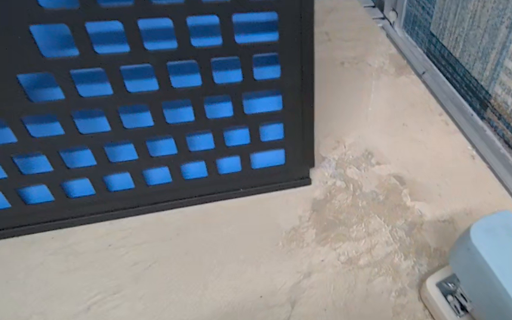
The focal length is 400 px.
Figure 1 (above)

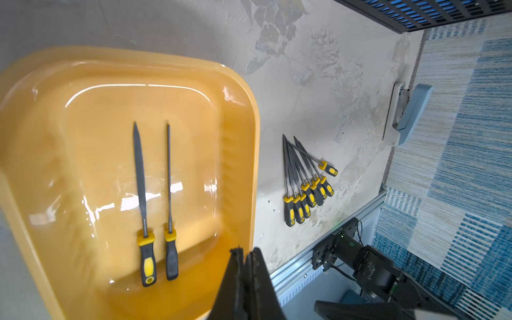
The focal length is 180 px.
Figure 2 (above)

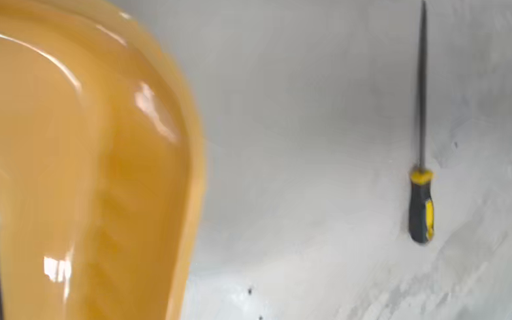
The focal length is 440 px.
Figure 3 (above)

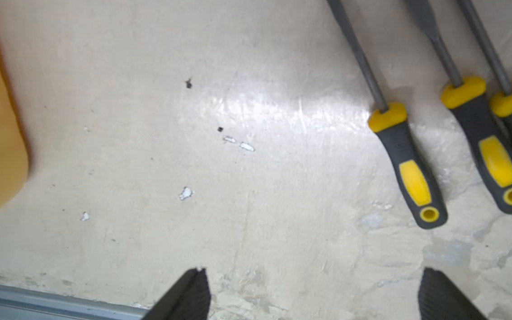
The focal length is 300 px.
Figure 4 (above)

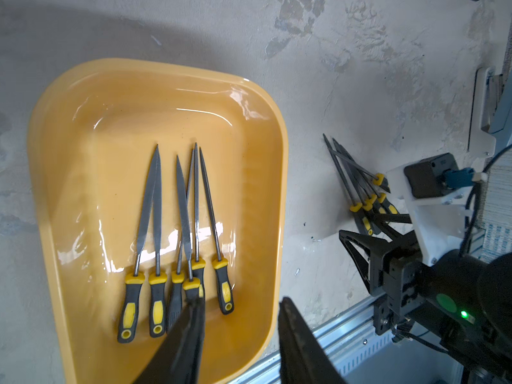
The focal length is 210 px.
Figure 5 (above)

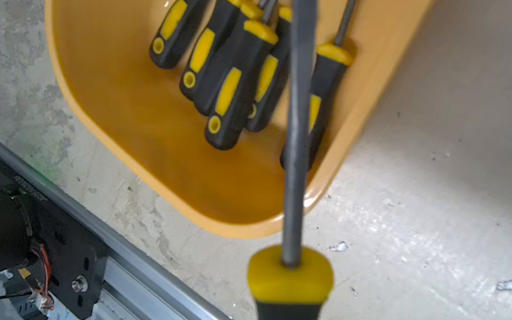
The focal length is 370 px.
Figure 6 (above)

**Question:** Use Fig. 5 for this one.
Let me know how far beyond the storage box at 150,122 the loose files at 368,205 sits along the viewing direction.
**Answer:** 14.7 cm.

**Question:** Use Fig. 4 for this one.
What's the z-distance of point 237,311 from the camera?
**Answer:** 23.6 cm.

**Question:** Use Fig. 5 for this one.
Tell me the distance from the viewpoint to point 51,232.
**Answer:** 11.7 cm.

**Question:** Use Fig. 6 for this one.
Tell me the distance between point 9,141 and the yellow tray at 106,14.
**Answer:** 21.3 cm.

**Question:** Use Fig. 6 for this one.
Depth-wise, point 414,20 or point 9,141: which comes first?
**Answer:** Point 414,20.

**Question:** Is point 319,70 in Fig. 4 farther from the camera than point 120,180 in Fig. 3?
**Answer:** No.

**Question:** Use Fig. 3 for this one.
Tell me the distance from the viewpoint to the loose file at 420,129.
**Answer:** 32.1 cm.

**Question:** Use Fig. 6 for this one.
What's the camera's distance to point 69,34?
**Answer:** 20.4 cm.

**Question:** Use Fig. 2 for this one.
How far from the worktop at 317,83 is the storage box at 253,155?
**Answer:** 20.2 cm.

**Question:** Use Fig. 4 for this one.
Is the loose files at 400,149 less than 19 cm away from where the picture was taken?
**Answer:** Yes.

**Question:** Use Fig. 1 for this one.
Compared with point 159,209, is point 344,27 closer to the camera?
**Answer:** No.

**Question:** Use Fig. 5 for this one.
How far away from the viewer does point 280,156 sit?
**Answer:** 18.2 cm.

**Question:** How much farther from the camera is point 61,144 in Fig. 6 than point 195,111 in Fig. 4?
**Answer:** 15.9 cm.

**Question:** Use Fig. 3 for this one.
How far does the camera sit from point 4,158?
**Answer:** 16.6 cm.

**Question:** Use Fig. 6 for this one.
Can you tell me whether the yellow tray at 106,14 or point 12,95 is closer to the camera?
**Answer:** The yellow tray at 106,14.

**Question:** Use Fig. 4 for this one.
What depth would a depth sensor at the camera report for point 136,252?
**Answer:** 23.4 cm.

